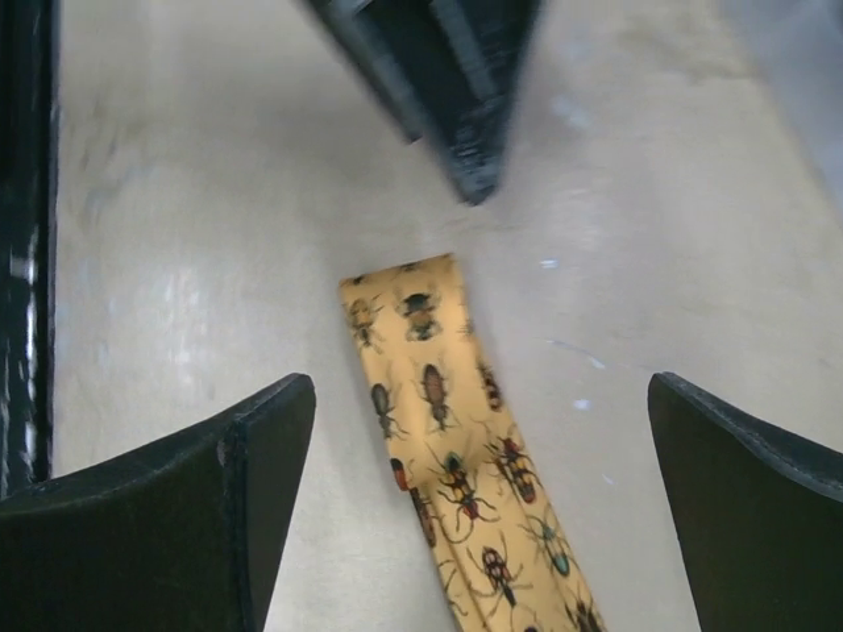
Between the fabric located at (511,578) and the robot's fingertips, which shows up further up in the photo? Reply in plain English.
The robot's fingertips are further up in the photo.
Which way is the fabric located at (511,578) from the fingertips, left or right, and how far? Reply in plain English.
The side offset from the fingertips to the fabric located at (511,578) works out to 1.3 cm to the right.
